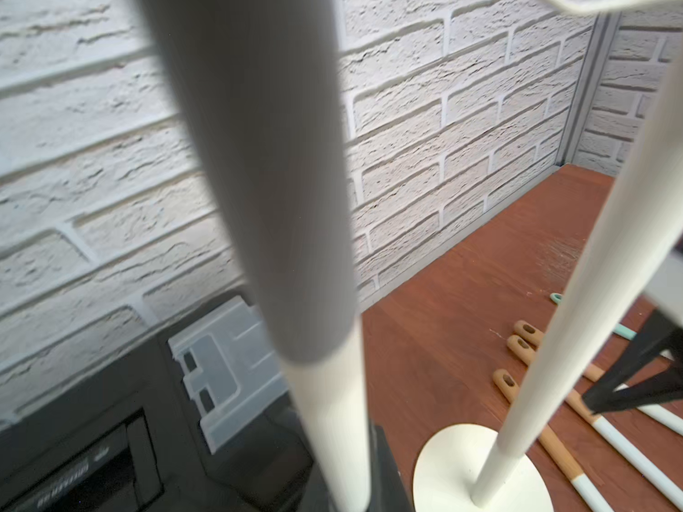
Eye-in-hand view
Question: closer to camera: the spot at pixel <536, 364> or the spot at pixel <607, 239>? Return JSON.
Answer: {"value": "spot at pixel <607, 239>"}

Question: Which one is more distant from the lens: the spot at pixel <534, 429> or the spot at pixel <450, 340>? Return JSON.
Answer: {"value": "spot at pixel <450, 340>"}

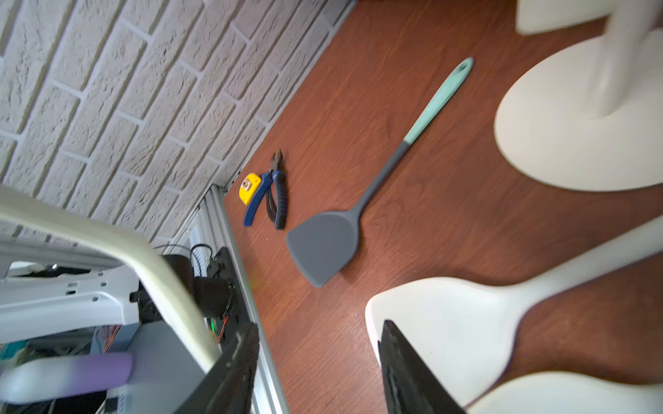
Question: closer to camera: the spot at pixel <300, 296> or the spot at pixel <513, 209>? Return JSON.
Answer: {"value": "spot at pixel <513, 209>"}

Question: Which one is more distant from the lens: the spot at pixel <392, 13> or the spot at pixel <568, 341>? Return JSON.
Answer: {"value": "spot at pixel <392, 13>"}

